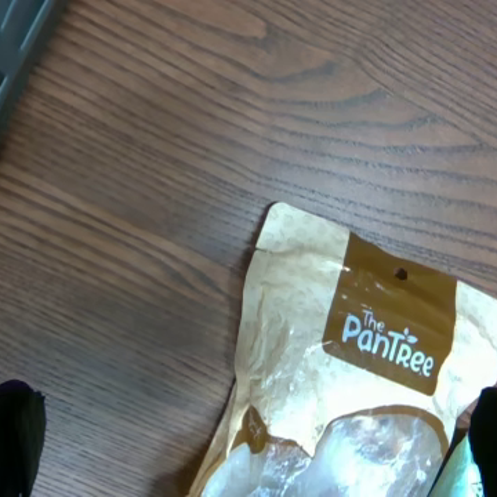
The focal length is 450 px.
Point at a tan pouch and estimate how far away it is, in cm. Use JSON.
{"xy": [374, 340], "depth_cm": 21.6}
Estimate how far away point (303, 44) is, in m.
0.230
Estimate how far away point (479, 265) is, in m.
0.250
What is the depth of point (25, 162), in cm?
22.2
